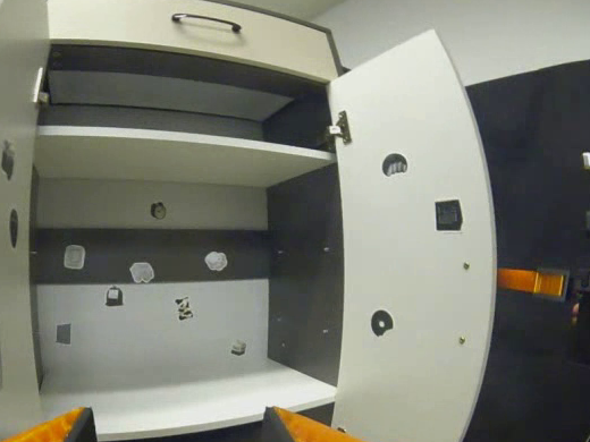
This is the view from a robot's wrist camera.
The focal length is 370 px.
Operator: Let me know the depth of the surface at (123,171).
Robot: 576 millimetres
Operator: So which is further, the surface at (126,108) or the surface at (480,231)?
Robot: the surface at (126,108)
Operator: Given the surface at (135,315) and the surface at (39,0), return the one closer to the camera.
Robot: the surface at (39,0)
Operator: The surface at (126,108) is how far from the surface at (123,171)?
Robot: 183 millimetres
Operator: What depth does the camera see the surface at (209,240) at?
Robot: 709 millimetres
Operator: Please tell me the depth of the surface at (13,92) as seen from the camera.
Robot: 202 millimetres
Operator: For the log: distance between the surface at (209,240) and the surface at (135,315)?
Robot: 224 millimetres
